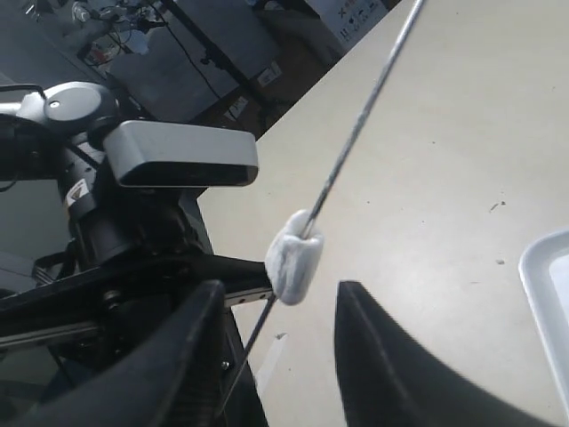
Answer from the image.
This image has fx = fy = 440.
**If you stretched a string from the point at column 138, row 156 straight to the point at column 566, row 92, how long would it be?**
Approx. 44.3 cm

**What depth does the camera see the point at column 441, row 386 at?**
Approx. 7.1 cm

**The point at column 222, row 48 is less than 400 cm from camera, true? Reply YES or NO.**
YES

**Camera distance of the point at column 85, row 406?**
Approx. 6.3 cm

